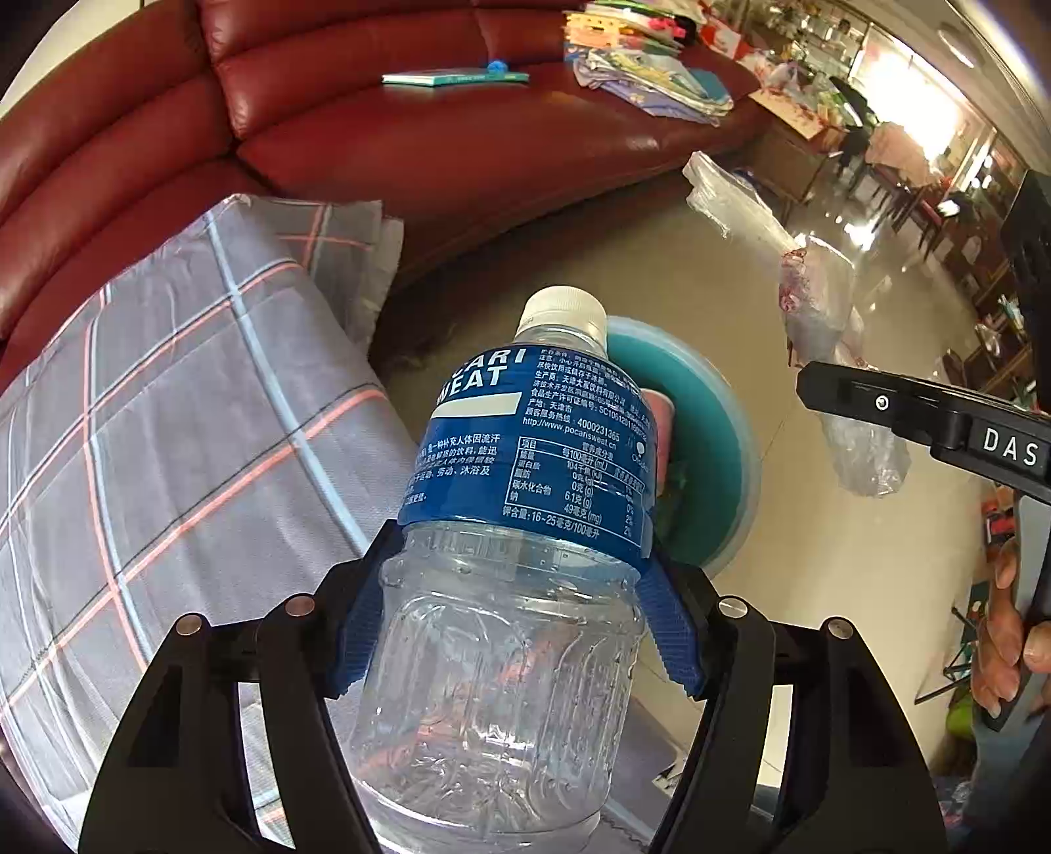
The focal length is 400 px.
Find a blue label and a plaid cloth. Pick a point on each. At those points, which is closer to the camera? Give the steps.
Blue label: at (538, 437), depth ~ 8.8 cm
Plaid cloth: at (202, 446), depth ~ 19.1 cm
Compare the depths: 8.8 < 19.1
Closer: blue label
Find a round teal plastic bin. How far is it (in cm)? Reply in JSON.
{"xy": [713, 440], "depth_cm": 33.2}
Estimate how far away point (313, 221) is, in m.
0.378
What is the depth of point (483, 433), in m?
0.091
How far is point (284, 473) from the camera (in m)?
0.192
